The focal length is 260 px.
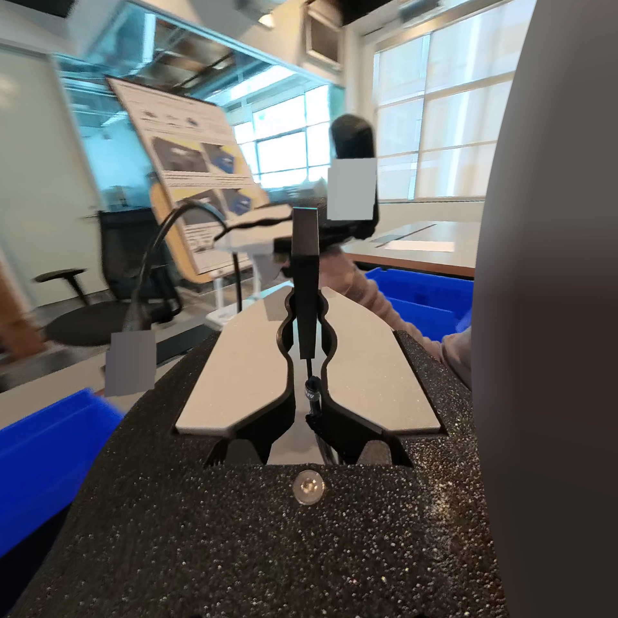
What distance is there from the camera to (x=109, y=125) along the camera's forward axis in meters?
3.085

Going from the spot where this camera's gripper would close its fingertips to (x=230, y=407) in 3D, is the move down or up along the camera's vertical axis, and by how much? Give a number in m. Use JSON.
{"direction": "down", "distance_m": 0.036}

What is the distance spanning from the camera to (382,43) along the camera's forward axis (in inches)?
143.33

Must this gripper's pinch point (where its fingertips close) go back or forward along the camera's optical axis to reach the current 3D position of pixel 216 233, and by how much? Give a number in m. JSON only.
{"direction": "forward", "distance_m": 0.505}

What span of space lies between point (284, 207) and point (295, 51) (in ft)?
13.579

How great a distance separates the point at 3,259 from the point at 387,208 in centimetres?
492.4

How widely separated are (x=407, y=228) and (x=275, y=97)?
15.253ft

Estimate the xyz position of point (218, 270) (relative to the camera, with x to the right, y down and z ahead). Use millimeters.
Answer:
(-221, -95, 635)

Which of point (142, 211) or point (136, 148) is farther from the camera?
point (136, 148)

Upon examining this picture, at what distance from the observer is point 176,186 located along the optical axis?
580 millimetres

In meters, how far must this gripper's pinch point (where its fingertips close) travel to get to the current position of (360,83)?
5.247

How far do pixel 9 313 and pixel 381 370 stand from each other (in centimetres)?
275.4

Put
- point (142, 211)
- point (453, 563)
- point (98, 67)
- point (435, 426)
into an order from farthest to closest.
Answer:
point (98, 67) > point (142, 211) > point (435, 426) > point (453, 563)

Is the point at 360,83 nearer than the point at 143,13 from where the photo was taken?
No

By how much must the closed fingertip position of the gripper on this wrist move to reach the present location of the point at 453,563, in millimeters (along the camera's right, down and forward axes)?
(23, 49, -103)

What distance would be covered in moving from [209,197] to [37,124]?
3.561 metres

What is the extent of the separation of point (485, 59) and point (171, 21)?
3.475 m

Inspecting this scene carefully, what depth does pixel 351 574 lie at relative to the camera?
1.53 inches

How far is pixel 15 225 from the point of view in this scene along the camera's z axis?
265.0 cm

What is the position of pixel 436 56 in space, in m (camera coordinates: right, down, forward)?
(1.672, -3.309, 3.398)

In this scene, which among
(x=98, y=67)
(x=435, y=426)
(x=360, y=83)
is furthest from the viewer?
(x=360, y=83)

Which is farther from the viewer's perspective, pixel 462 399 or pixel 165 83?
pixel 165 83

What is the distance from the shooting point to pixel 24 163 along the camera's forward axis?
261.1 centimetres

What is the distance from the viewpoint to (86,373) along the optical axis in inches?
22.14

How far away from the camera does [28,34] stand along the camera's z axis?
7.916 ft

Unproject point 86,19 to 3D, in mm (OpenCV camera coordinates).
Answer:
(-2026, -2635, 2357)

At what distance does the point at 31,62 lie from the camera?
250.8 centimetres
